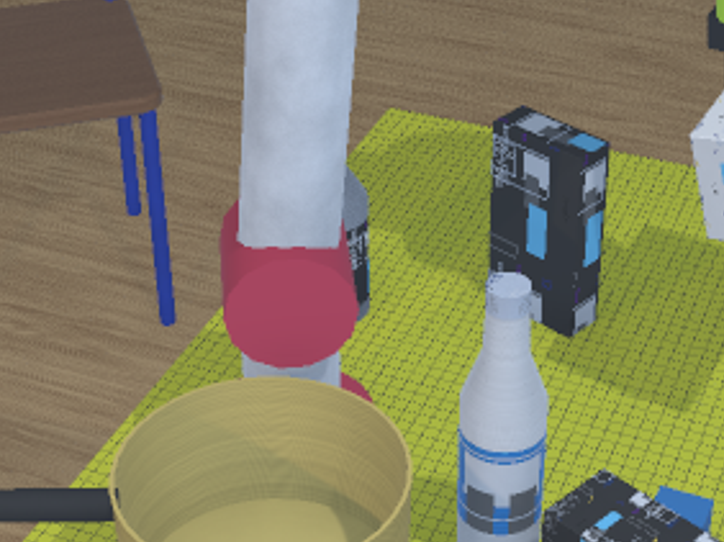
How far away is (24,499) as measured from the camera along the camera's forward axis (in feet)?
3.490

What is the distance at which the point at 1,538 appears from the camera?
2.510 m

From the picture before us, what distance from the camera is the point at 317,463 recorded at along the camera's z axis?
3.973ft

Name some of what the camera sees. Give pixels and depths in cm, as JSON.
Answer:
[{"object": "pot", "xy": [234, 512], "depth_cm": 122.5}, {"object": "box", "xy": [550, 214], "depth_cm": 135.3}]

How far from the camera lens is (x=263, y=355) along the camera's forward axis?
1.179m

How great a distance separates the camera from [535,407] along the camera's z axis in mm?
1098

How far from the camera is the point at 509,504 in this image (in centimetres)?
113.3

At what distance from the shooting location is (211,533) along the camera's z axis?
120.8 centimetres
